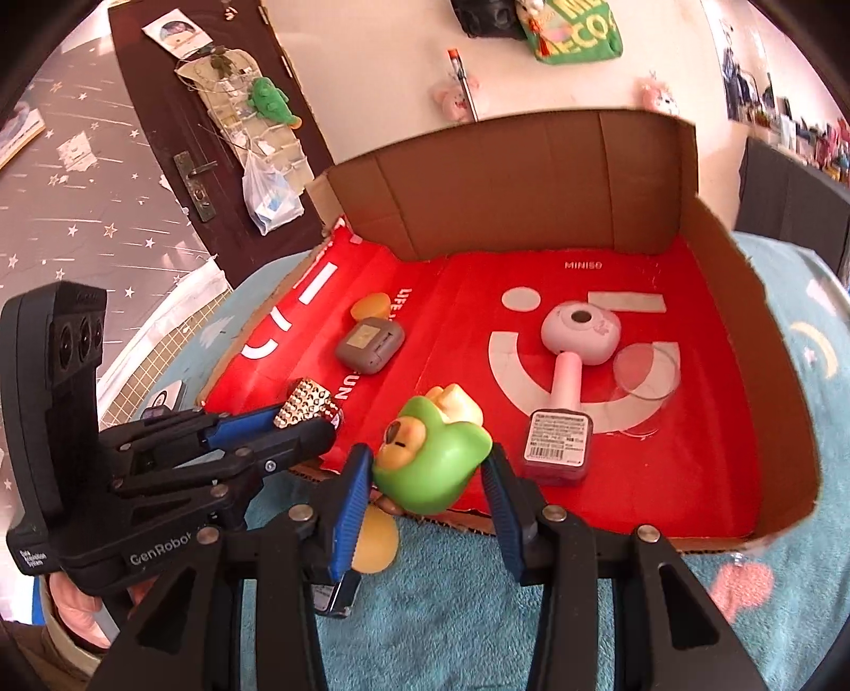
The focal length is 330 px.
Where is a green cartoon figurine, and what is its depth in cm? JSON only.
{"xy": [432, 449], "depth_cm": 10.1}
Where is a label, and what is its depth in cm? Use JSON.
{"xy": [559, 435], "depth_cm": 14.6}
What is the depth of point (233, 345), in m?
0.24
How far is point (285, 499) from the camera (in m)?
0.20
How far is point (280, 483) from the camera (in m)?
0.21
